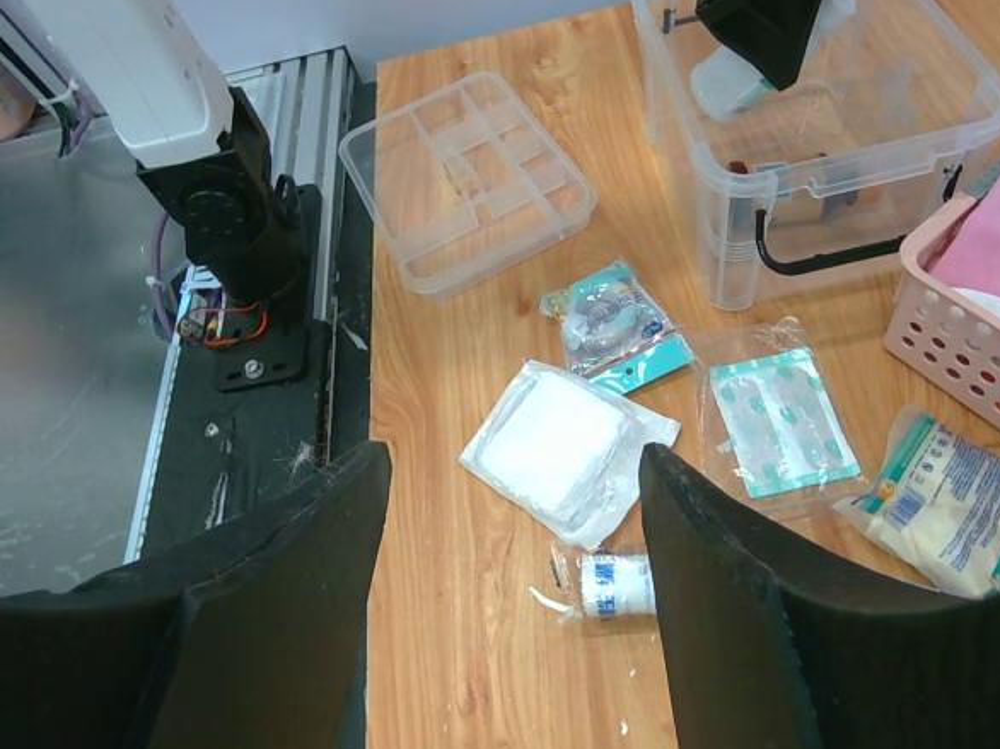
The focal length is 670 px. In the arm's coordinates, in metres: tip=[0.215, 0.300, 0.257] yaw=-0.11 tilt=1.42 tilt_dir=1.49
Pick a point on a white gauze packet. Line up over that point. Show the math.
White gauze packet: at (558, 444)
Going straight down, the gripper lands at: (591, 646)
Error right in the image ≈ -0.015 m
Error up in the image ≈ 0.113 m
Image right, in the arm's axes = (cos(yaw), sin(yaw)) = (cos(-0.11), sin(-0.11)) = (0.994, -0.110)
Image up, in the arm's axes = (-sin(yaw), cos(yaw)) = (0.110, 0.994)
Move = error right × image right + error up × image up = -0.015 × (0.994, -0.110) + 0.113 × (0.110, 0.994) = (-0.002, 0.114) m
Target = tip + move = (0.215, 0.300) + (-0.002, 0.114) = (0.213, 0.414) m
Distance to move = √((-0.002)² + 0.114²) = 0.114 m
Lined up already (within 0.02 m)? 0.114 ≥ 0.02, so no
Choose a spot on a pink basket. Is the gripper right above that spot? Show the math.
Pink basket: at (987, 364)
Going straight down, the gripper lands at: (591, 646)
Error right in the image ≈ 0.217 m
Error up in the image ≈ 0.125 m
Image right, in the arm's axes = (cos(yaw), sin(yaw)) = (cos(-0.11), sin(-0.11)) = (0.994, -0.110)
Image up, in the arm's axes = (-sin(yaw), cos(yaw)) = (0.110, 0.994)
Move = error right × image right + error up × image up = 0.217 × (0.994, -0.110) + 0.125 × (0.110, 0.994) = (0.229, 0.100) m
Target = tip + move = (0.215, 0.300) + (0.229, 0.100) = (0.444, 0.400) m
Distance to move = √(0.229² + 0.100²) = 0.250 m
Lined up (within 0.02 m)? 0.250 ≥ 0.02, so no
